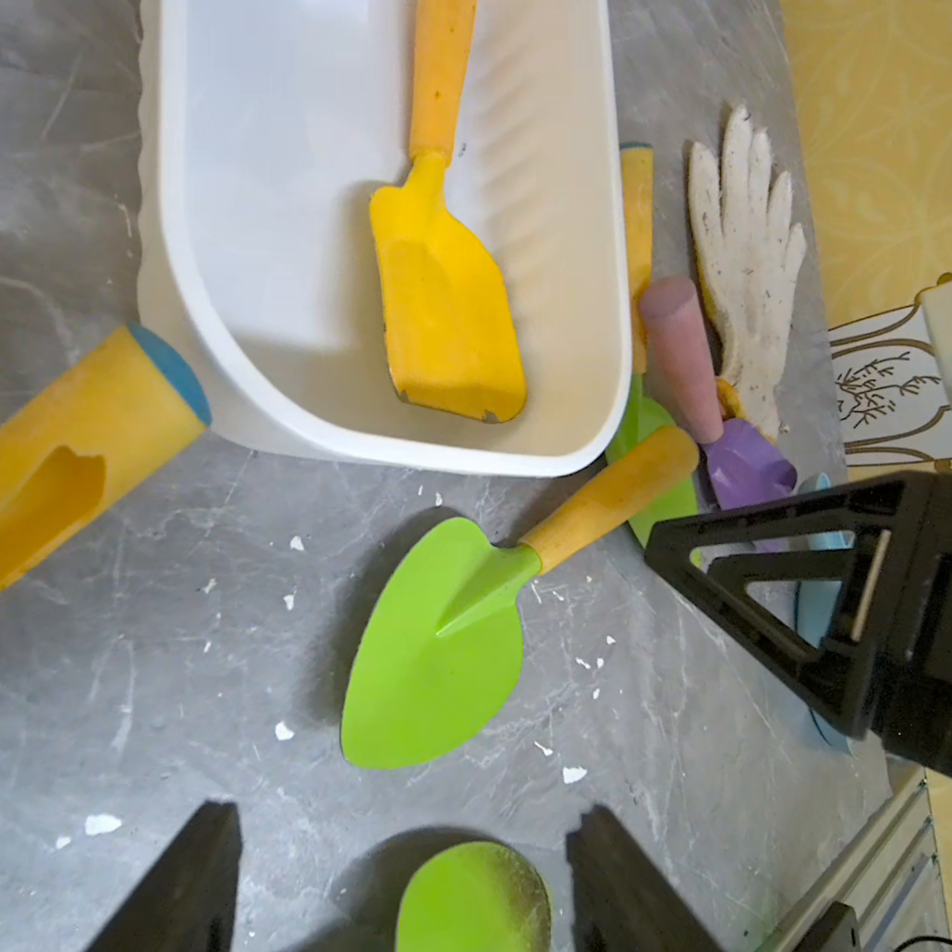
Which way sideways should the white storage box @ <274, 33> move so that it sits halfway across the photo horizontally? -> Right
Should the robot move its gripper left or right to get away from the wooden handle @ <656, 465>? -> Left
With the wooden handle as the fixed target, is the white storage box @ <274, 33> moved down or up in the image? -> Down
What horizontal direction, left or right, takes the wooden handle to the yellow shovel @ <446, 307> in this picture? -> Left
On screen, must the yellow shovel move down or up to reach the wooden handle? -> Down
